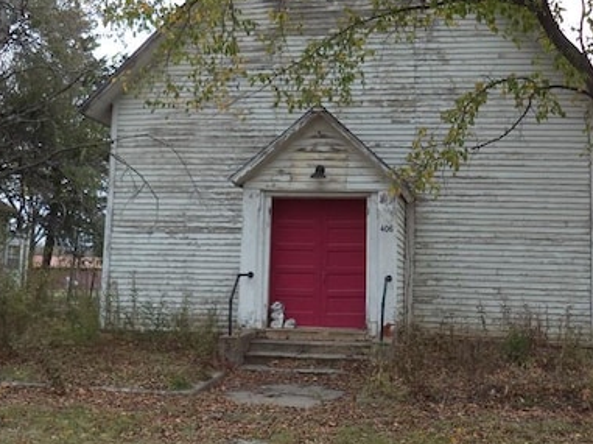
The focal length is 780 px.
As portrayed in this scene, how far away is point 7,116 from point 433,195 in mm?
13940

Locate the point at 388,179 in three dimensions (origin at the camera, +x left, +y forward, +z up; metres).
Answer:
(-1.45, 12.25, 0.66)

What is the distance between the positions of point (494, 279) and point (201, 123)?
19.6 feet

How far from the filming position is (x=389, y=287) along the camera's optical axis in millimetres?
12185

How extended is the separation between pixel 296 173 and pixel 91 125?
1352 cm

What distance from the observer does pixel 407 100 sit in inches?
538

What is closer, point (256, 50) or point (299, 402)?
point (299, 402)

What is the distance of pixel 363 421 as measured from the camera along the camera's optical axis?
8251 millimetres

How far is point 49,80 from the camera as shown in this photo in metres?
22.7

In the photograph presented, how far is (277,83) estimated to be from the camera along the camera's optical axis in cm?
1405

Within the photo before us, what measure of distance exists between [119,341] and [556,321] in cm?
736

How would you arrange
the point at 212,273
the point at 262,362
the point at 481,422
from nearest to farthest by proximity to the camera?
1. the point at 481,422
2. the point at 262,362
3. the point at 212,273

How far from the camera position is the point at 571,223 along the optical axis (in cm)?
1292

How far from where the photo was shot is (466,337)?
12.2 m

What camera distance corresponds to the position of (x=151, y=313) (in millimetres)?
14176

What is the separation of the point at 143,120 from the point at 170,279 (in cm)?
303

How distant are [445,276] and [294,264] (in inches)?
102

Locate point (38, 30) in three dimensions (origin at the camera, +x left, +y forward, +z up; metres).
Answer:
(6.84, 21.02, 5.10)

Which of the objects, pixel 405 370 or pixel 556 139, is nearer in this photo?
pixel 405 370

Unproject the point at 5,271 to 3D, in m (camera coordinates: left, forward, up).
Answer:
(4.05, 11.28, -0.68)

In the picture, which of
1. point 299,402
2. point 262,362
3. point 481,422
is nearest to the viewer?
point 481,422

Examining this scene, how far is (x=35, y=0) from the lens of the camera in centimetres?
1968
